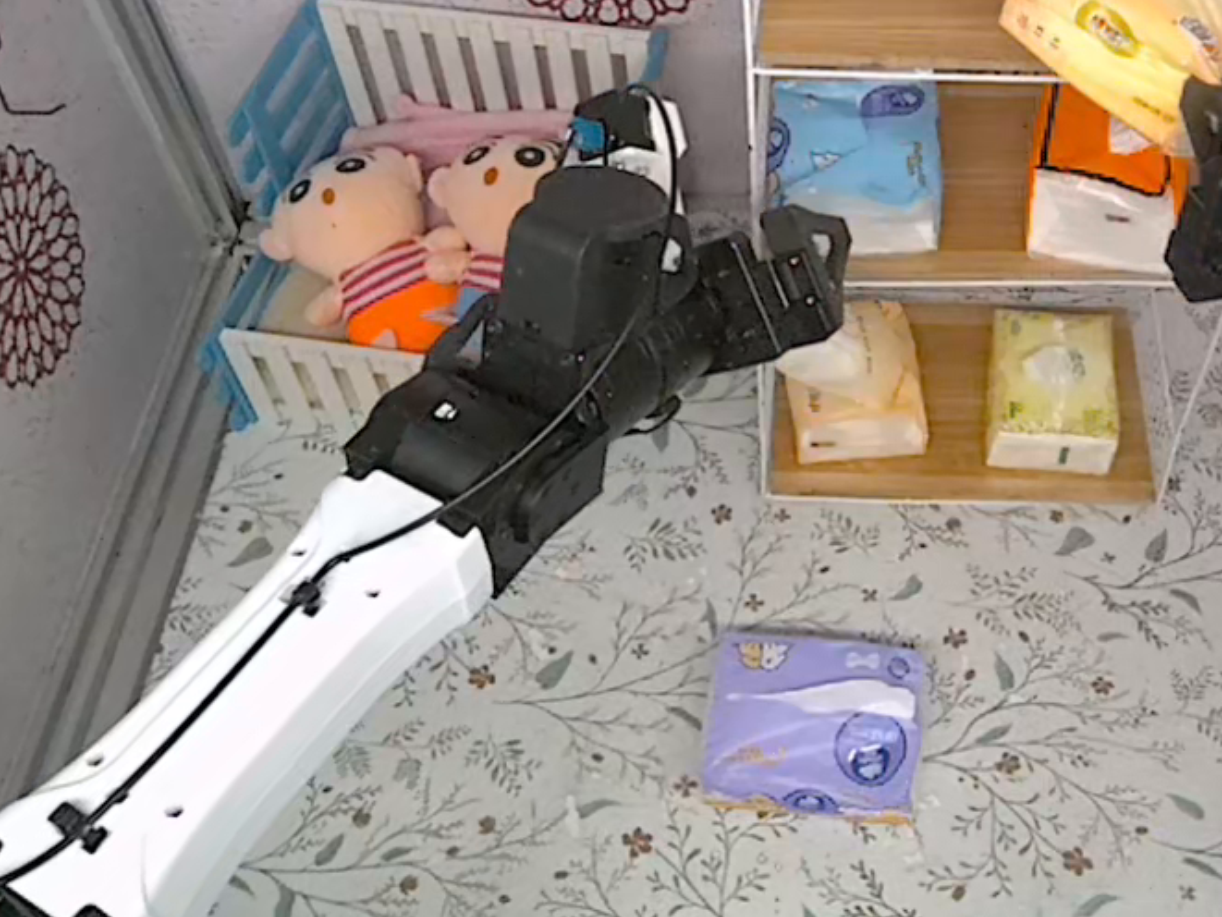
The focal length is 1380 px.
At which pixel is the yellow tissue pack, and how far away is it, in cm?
(1147, 2), 61.3 cm
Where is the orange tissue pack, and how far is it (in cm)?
(1082, 209), 80.7 cm
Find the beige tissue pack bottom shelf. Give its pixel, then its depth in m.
(856, 394), 1.031 m
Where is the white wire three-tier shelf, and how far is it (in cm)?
(1001, 0), 67.8 cm
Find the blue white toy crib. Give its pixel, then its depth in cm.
(405, 54), 112.0 cm
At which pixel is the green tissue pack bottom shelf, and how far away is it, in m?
(1054, 376), 1.032 m
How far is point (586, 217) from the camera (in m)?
0.555
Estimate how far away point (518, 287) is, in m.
0.557
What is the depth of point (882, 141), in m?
0.856
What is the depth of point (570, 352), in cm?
56.0
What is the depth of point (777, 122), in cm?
89.6
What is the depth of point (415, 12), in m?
1.099
